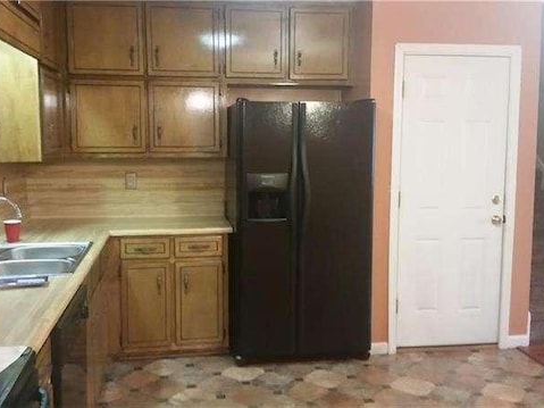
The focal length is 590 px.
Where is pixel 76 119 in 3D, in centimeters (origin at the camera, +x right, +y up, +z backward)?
(-130, 56, -390)

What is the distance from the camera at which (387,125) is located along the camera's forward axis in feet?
12.5

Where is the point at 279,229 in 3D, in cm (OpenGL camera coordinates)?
(5, -15, -366)

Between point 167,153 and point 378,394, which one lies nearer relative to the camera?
point 378,394

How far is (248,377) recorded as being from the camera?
357 centimetres

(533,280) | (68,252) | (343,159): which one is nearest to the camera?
(68,252)

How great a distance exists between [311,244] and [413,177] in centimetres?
83

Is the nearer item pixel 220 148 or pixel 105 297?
pixel 105 297

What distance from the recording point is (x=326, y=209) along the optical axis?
3.68 metres

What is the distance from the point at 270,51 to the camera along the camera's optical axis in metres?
4.02

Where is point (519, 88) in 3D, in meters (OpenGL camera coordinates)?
(1.63, 0.76, -3.92)

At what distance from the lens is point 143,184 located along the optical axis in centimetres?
432

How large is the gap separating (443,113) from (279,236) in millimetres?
1348

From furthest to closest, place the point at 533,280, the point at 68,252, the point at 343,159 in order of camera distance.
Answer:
the point at 533,280 > the point at 343,159 > the point at 68,252

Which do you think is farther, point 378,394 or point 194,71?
point 194,71

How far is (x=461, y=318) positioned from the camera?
4.05m

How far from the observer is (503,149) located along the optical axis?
395 centimetres

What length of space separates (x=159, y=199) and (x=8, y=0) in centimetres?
197

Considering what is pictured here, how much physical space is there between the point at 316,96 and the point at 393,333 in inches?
69.6

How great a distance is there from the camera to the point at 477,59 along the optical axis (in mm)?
3880

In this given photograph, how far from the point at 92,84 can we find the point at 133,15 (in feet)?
1.74

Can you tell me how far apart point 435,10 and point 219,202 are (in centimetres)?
198

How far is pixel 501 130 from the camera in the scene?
3939mm
